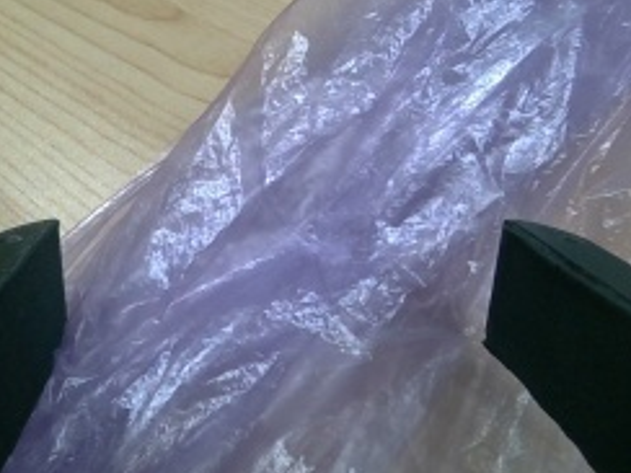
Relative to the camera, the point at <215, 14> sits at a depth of 14.7 cm.
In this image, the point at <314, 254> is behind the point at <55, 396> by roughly 2.4 cm.
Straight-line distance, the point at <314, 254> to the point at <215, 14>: 7.6 cm.
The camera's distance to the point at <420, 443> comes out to 10.3 cm.
